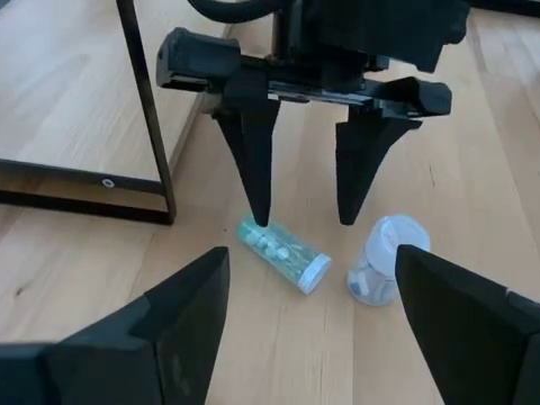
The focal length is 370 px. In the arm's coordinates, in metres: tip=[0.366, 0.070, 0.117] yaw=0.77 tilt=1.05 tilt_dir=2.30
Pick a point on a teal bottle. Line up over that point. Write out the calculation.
Teal bottle: pixel (285, 253)
Where the gripper would land: (288, 375)
Offset right in the image ≈ -0.003 m
Offset up in the image ≈ 0.070 m
Image right, in the arm's axes = (cos(yaw), sin(yaw)) = (cos(0.77), sin(0.77)) = (0.718, 0.696)
Image up, in the arm's axes = (-sin(yaw), cos(yaw)) = (-0.696, 0.718)
Move = offset right × image right + offset up × image up = -0.003 × (0.718, 0.696) + 0.070 × (-0.696, 0.718) = (-0.051, 0.048) m
New position = tip + move = (0.366, 0.070) + (-0.051, 0.048) = (0.315, 0.118) m
Distance to move = √((-0.051)² + 0.048²) = 0.070 m
Lined up before the move (within 0.02 m)? 0.070 ≥ 0.02, so no
